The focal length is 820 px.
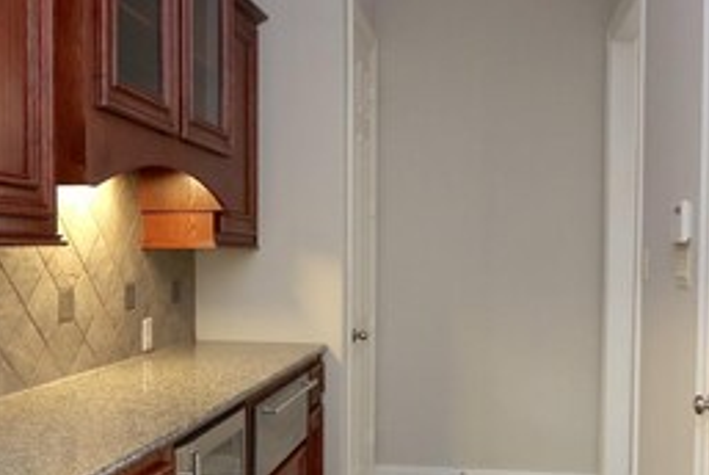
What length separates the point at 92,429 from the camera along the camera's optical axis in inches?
73.8

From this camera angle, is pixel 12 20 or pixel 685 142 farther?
pixel 685 142

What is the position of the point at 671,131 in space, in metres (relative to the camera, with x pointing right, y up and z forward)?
(1.08, 0.36, 2.88)

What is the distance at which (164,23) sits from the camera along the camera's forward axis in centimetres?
230

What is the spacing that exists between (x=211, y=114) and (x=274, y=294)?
1.11 m

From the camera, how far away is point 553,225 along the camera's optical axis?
4.48 m

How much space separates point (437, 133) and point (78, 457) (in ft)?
10.8

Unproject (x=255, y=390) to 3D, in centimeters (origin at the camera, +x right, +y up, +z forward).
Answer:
(-31, -47, 249)

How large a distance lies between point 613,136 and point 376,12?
146cm

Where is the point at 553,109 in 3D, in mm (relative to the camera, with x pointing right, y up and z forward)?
(1059, 680, 4492)

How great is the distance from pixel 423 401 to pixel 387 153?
1.40m

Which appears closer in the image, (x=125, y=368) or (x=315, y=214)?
(x=125, y=368)

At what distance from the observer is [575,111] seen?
14.7 ft

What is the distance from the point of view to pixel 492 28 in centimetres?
454

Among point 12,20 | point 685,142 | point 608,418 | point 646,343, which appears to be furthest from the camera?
point 608,418

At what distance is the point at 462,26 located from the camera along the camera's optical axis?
4.57m

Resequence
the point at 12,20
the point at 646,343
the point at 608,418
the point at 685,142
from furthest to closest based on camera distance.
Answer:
the point at 608,418 → the point at 646,343 → the point at 685,142 → the point at 12,20

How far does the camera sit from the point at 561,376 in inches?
175

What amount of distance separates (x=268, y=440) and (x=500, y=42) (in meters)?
2.73

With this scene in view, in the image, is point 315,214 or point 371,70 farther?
point 371,70

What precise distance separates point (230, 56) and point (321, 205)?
2.83ft

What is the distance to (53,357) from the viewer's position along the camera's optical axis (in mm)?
2489

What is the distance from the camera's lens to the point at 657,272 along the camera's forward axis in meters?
3.07
